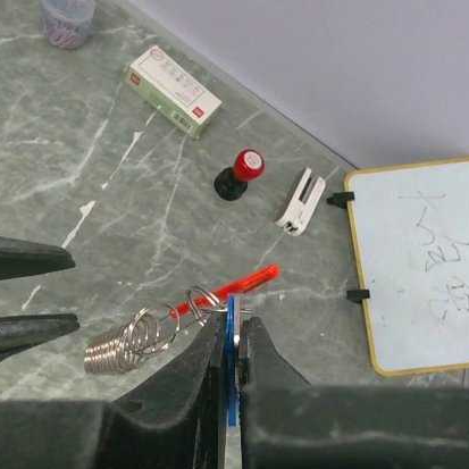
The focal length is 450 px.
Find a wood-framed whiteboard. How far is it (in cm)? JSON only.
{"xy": [435, 267], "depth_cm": 62.3}
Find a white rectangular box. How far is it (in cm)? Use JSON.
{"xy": [174, 89], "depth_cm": 55.6}
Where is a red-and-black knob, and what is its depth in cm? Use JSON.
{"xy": [239, 173], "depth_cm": 54.3}
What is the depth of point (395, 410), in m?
0.04
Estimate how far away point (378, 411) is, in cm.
3.8
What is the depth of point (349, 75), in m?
0.61
